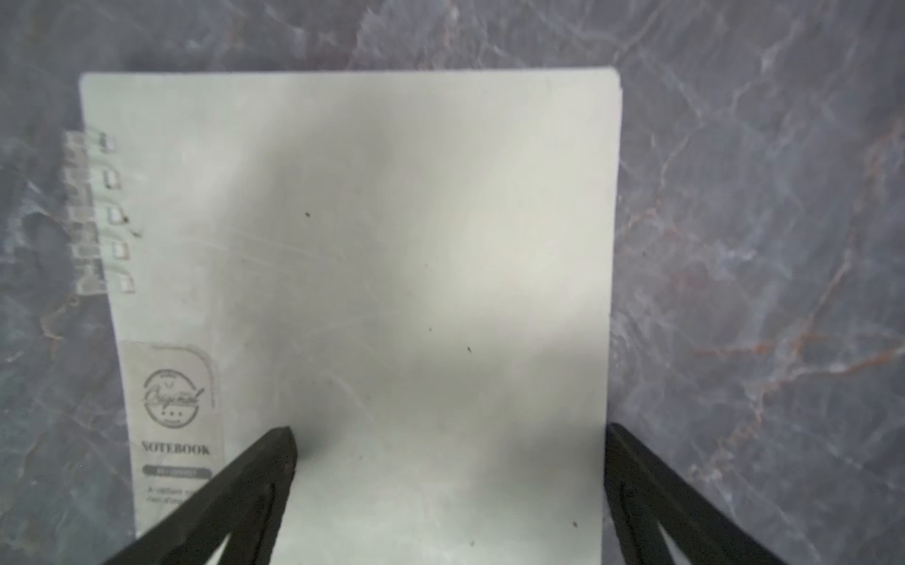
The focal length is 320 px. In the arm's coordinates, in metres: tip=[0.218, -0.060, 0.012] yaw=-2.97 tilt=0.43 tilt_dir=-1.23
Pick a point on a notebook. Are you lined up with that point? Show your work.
Notebook: pixel (367, 220)
Spot straight below the gripper: (447, 453)
Offset right in the picture ≈ -0.023 m
Offset up in the picture ≈ 0.065 m
Picture right, in the arm's axes = (cos(yaw), sin(yaw)) = (cos(-2.97), sin(-2.97)) = (-0.985, -0.171)
Picture up, in the arm's axes = (-sin(yaw), cos(yaw)) = (0.171, -0.985)
Move = offset right × picture right + offset up × picture up = -0.023 × (-0.985, -0.171) + 0.065 × (0.171, -0.985) = (0.034, -0.060) m
New position = tip + move = (0.218, -0.060) + (0.034, -0.060) = (0.252, -0.120) m
Length of the move = √(0.034² + (-0.060)²) = 0.069 m
Lined up (within 0.02 m)? 0.069 ≥ 0.02, so no
